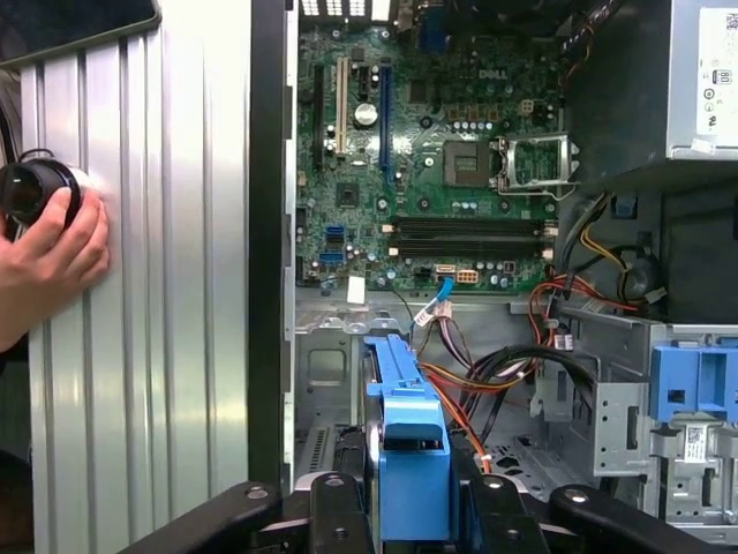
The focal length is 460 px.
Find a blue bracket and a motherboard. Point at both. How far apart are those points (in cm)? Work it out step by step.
Blue bracket: at (416, 453), depth: about 13.1 cm
Motherboard: at (406, 208), depth: about 42.4 cm
Offset across the image: about 12.0 cm
Depth offset = 42.4 - 13.1 = 29.3 cm
Distance = sqrt(offset across the image^2 + depth offset^2) = sqrt(12.0^2 + 29.3^2) = 31.7 cm
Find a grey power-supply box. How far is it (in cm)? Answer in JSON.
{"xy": [652, 95], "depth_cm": 30.0}
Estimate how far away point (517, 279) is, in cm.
42.9
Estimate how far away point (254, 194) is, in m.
0.27
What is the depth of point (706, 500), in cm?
29.2
